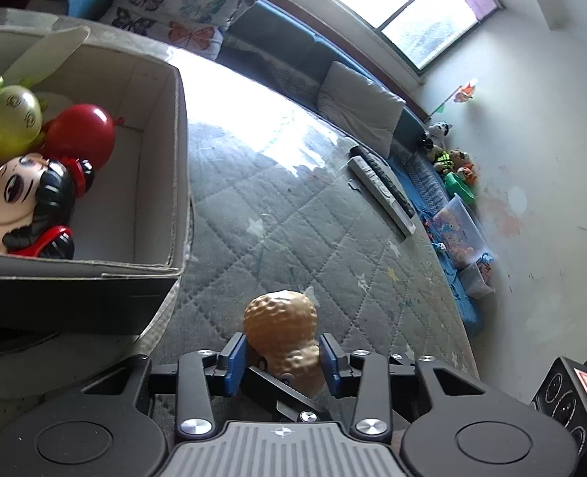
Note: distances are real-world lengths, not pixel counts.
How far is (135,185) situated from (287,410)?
0.581ft

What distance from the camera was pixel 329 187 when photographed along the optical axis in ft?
1.258

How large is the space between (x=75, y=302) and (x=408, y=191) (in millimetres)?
1944

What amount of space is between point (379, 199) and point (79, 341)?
439mm

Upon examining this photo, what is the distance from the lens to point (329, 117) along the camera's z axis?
166.0cm

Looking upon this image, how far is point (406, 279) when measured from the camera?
1.244 feet

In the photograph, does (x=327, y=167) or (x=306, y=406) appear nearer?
(x=306, y=406)

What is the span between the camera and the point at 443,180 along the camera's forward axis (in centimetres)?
193.7

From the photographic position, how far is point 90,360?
0.115m

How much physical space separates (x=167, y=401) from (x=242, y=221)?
0.152 meters

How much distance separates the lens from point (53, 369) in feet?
0.325

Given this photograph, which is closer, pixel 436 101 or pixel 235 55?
pixel 235 55

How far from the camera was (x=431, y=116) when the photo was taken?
2.277 m

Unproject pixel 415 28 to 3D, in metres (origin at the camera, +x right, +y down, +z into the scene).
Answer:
(1.123, -1.979, 2.116)

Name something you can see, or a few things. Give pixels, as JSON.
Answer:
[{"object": "long blue window seat", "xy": [297, 45]}]

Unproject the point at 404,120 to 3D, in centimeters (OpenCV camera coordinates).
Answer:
(80.2, -87.2, 196.5)

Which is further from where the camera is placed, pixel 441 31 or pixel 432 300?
pixel 441 31

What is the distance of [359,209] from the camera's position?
15.90 inches
